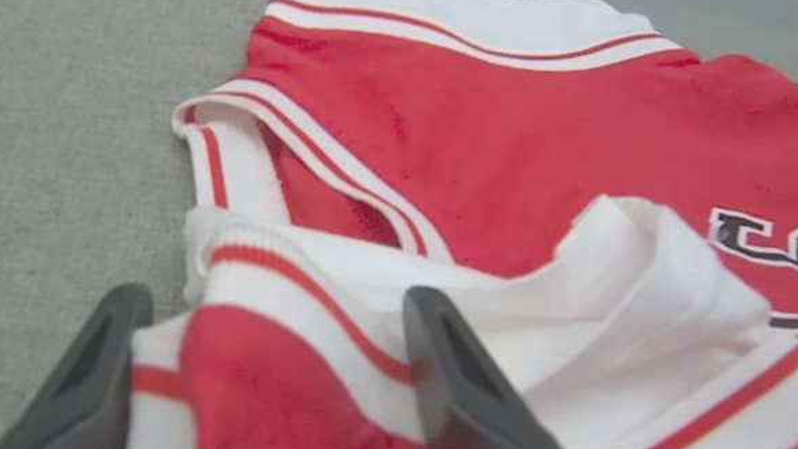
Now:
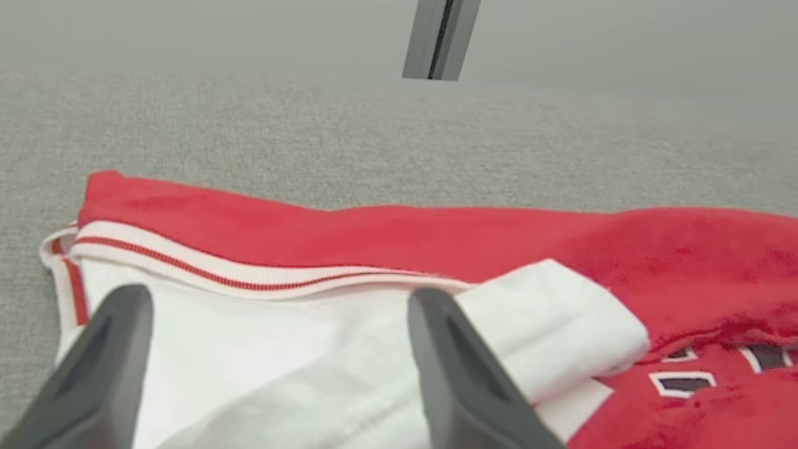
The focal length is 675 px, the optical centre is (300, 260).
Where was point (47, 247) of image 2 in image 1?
[209, 104]
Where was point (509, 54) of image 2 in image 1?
out of view
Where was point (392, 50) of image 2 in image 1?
out of view
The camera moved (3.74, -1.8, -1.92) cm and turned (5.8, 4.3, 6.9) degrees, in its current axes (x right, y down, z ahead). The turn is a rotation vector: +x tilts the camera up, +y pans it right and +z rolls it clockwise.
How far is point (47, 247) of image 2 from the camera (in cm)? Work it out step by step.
In image 1: (209, 104)
Lens distortion: small
Without the rotation = (209, 104) rotated by (-5.8, -4.3, -6.9) degrees = (145, 188)
Disparity in x = 145 - 47 = 98 px
Pixels from centre = 145 - 300 = -155 px
Depth = (focal length * move right - pixels from centre * move ahead) / disparity = (675 * 3.74 - (-155) * (-1.92)) / 98 = (2524.5 - 297.6) / 98 = 2226.9 / 98 = 22.7 cm
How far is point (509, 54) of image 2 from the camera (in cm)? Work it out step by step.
In image 1: out of view, so can't triangulate
Estimated depth ≈ 73.2 cm
